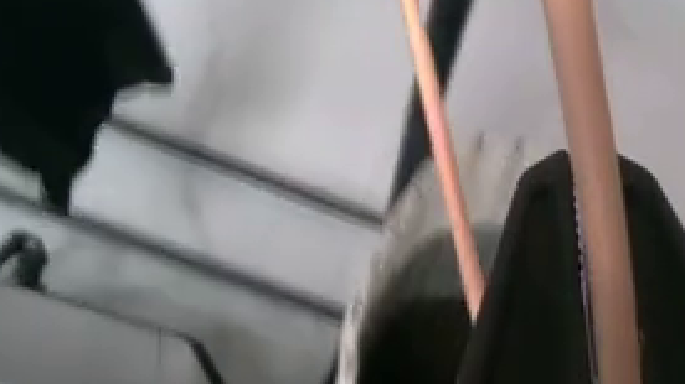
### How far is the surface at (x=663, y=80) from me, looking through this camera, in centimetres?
125.4

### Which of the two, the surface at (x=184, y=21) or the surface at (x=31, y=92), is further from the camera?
surface at (x=184, y=21)

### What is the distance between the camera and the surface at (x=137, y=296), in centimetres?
110.8

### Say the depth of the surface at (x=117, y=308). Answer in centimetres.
110.5

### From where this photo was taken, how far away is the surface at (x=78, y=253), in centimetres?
112.1

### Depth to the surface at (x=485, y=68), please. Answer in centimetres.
125.6

